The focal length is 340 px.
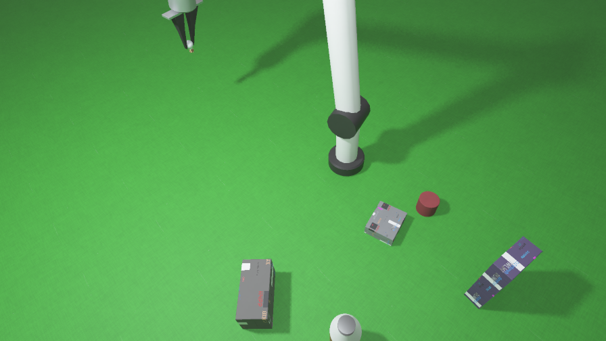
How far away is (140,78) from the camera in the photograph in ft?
4.10

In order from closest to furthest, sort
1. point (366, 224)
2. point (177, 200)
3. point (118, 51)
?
point (366, 224), point (177, 200), point (118, 51)

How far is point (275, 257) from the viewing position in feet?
2.56

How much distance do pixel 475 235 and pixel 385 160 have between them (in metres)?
0.29

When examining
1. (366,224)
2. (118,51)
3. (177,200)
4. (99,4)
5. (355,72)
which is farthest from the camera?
(99,4)

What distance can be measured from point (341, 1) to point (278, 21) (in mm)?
954

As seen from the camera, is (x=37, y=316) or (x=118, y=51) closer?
(x=37, y=316)

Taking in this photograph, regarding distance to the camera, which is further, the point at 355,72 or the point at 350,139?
the point at 350,139

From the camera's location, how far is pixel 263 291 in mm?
660

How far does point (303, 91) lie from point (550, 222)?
0.79 m

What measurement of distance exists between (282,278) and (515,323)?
476 millimetres

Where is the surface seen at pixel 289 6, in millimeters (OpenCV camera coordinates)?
(-63, -746, 1532)

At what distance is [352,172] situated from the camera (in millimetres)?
900

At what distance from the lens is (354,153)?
873mm

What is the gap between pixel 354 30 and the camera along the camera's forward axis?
2.076ft

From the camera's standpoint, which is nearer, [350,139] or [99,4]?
[350,139]

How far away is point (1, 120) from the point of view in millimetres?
1145

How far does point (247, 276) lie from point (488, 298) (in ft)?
1.53

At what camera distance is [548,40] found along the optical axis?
125.1 centimetres

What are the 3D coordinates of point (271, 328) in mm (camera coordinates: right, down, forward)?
(-64, 319, 682)

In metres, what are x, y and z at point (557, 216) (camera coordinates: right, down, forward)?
(0.607, 0.109, 0.803)

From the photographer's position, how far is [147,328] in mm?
698

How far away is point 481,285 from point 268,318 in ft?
1.34
